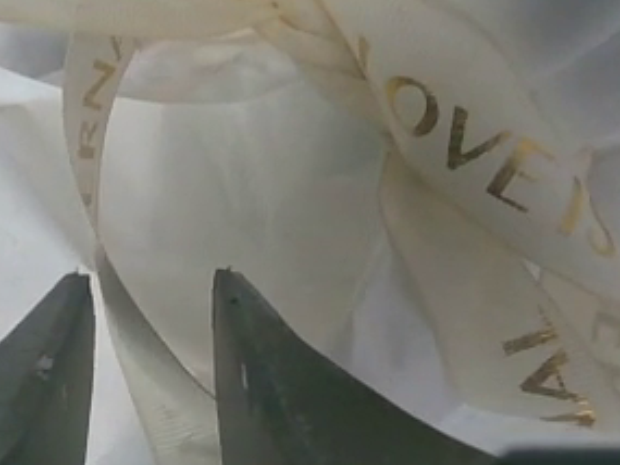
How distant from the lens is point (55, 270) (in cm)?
17.0

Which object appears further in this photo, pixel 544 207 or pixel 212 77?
pixel 212 77

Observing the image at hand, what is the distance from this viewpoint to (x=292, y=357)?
10.6 centimetres

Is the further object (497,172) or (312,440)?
(497,172)

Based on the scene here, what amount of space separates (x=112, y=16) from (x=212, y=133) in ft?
0.157

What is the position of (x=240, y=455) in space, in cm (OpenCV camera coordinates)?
(-0.9, 2.7, 10.5)

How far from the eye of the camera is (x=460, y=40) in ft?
0.408

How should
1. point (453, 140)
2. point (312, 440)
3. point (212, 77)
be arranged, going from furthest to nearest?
point (212, 77) → point (453, 140) → point (312, 440)

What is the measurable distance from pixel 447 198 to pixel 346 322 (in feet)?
0.109

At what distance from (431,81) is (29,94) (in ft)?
0.308

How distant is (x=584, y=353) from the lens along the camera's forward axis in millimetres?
141

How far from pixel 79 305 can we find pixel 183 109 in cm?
6.3

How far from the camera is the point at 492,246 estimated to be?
5.56 inches

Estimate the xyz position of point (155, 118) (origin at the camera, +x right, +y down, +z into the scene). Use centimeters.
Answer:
(-3.3, -2.4, 17.7)

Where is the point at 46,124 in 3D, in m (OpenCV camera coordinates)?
(-0.056, -0.023, 0.174)

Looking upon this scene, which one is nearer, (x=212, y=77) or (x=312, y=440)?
(x=312, y=440)

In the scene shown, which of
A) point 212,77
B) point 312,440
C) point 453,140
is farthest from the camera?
point 212,77

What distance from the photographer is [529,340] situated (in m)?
0.143

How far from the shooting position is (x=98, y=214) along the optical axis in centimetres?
17.6

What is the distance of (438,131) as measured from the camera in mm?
127

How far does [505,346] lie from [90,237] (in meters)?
0.081

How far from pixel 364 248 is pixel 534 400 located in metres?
0.038

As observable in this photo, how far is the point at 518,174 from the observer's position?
0.126m
